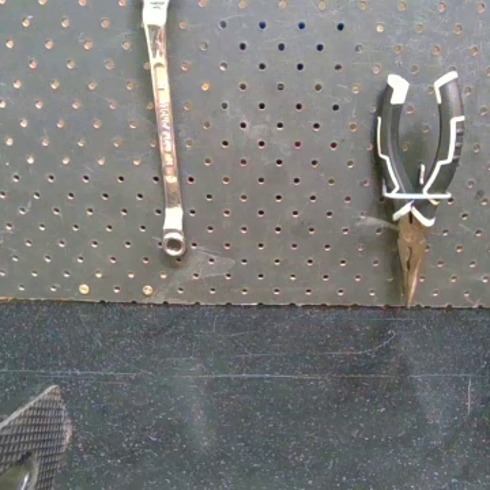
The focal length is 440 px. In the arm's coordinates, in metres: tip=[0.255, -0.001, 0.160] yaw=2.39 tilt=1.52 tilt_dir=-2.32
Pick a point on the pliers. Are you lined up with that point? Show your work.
Pliers: pixel (445, 147)
Where the gripper would land, going straight down: below the image
Gap right in the image ≈ 0.098 m
Gap up in the image ≈ 0.215 m
Image right, in the arm's axes = (cos(yaw), sin(yaw)) = (cos(2.39), sin(2.39)) = (-0.731, 0.683)
Image up, in the arm's axes = (-sin(yaw), cos(yaw)) = (-0.683, -0.731)
Move = gap right · image right + gap up · image up = 0.098 · (-0.731, 0.683) + 0.215 · (-0.683, -0.731) = (-0.218, -0.090) m
Target = tip + move = (0.255, -0.001) + (-0.218, -0.090) = (0.037, -0.091) m
Distance to move = √((-0.218)² + (-0.090)²) = 0.236 m
Lined up (within 0.02 m)? 0.236 ≥ 0.02, so no
